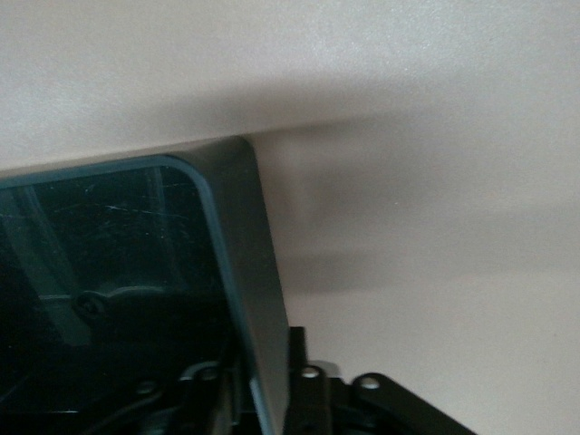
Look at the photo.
- the spot at pixel (x=246, y=60) depth estimate: 0.195 metres
- the spot at pixel (x=323, y=210) depth estimate: 0.222 metres
- the spot at pixel (x=34, y=392) depth estimate: 0.251 metres
